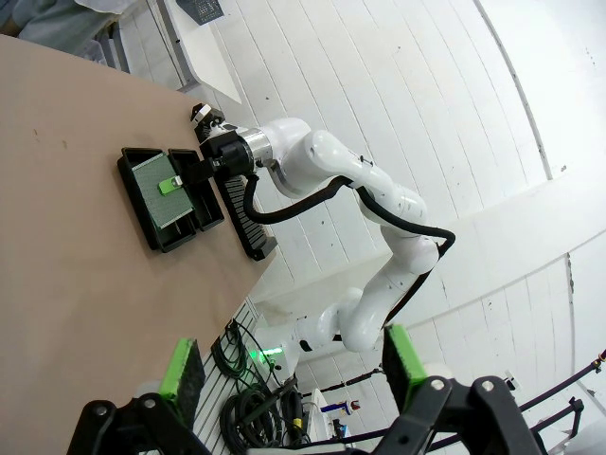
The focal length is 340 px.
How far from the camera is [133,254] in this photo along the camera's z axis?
0.49 meters

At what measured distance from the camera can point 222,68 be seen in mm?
1509

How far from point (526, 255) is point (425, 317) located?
0.84 m

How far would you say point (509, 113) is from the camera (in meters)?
1.93

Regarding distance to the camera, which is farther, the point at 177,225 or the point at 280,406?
the point at 280,406

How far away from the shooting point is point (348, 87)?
2.03 metres

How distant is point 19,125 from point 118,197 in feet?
0.69

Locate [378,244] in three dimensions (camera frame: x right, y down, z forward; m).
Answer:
(0.492, 0.080, 2.154)

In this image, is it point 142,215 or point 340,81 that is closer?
point 142,215

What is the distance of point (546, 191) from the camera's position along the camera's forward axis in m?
1.91

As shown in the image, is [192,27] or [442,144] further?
[442,144]

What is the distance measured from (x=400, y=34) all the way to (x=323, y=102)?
0.71m

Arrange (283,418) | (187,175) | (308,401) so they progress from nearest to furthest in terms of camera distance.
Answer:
(187,175)
(283,418)
(308,401)

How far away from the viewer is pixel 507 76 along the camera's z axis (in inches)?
73.81

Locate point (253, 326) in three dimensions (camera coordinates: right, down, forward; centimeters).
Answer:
(-16.4, 32.2, 112.5)

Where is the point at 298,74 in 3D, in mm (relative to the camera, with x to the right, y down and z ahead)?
(-17, -1009, 2046)

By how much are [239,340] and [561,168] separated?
237.4 cm

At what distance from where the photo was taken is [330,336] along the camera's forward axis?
3.465 ft

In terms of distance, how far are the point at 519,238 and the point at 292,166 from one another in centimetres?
199.4

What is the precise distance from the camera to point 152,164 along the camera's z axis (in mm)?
566

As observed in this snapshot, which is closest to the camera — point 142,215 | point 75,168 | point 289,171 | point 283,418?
point 75,168

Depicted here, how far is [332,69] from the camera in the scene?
2.02 metres

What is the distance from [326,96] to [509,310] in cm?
197.6
